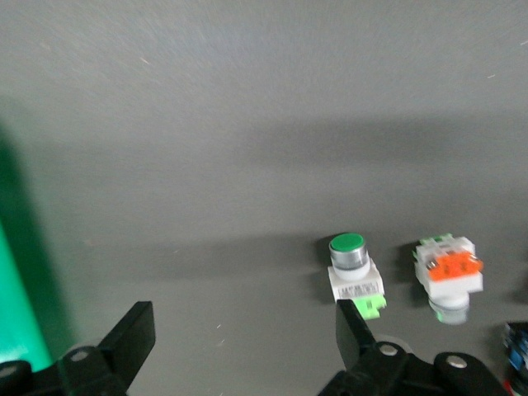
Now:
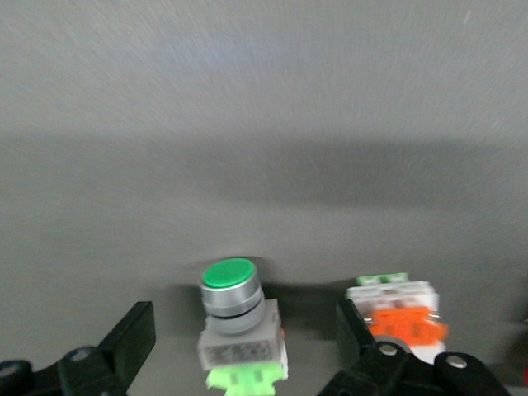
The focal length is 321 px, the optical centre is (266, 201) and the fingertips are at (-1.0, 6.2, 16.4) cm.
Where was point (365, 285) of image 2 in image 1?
[426, 243]
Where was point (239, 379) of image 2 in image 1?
[358, 306]
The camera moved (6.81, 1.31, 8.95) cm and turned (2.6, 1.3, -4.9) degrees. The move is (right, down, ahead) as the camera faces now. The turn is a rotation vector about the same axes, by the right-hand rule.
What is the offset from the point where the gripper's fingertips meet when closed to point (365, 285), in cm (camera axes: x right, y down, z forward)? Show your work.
Match in image 1: (426, 243)
Lens distortion: too large to triangulate
Depth ≈ 15.4 cm
Right of the camera = (x - centre x) · depth / focal length = (365 - 266) · 15.4 / 321 = 4.7 cm
Down from the camera = (y - centre y) · depth / focal length = (285 - 201) · 15.4 / 321 = 4.0 cm
Offset = (right, down, depth) - fingertips = (4.7, 4.0, 15.4) - (-1.0, 6.2, 16.4) = (5.7, -2.2, -1.0) cm
Between the fingers? no
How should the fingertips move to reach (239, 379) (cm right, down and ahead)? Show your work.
Match in image 1: (358, 306)
Lens distortion: small
Corrected for the turn = (358, 306) rotated by (-2.6, -1.3, 4.9) degrees = (342, 329)
Parallax in x = 342 - 239 = 103 px
Pixels from centre = 342 - 266 = 76 px
Depth = (focal length · move right - pixels from centre · move ahead) / parallax = (321 · 6.81 - 76 · 8.95) / 103 = (2186.01 - 680.2) / 103 = 1505.81 / 103 = 14.6 cm
Right of the camera = (x - centre x) · depth / focal length = (239 - 266) · 14.6 / 321 = -1.2 cm
Down from the camera = (y - centre y) · depth / focal length = (379 - 201) · 14.6 / 321 = 8.1 cm
Offset = (right, down, depth) - fingertips = (-1.2, 8.1, 14.6) - (-1.0, 6.2, 16.4) = (-0.2, 1.9, -1.8) cm
Between the fingers? no
